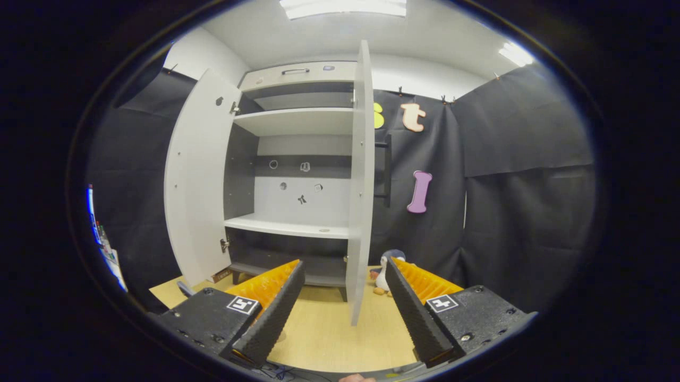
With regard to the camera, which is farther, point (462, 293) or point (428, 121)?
point (428, 121)

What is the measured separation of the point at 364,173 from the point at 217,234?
560 mm

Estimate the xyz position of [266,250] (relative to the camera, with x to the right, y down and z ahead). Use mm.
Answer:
(-383, 325, 786)

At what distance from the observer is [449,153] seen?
3.297ft

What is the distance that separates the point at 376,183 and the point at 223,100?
0.987 m

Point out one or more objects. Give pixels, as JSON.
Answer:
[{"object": "plush toy", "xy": [382, 282]}]

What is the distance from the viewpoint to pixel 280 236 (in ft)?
2.831

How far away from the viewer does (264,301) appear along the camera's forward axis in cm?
7.8

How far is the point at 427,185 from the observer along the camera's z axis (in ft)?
3.413

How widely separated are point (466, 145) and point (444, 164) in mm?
258

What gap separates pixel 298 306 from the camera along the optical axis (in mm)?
493

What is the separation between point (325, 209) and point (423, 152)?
0.785m

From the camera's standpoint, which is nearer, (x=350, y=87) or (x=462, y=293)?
(x=462, y=293)

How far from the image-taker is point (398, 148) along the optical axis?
105.2 centimetres

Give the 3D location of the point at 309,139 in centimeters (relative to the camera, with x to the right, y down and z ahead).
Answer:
(-15.5, -31.9, 81.2)

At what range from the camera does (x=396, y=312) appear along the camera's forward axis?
1.565 feet

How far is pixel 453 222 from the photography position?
3.349 feet

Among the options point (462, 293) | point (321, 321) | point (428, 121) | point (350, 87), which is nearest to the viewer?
point (462, 293)
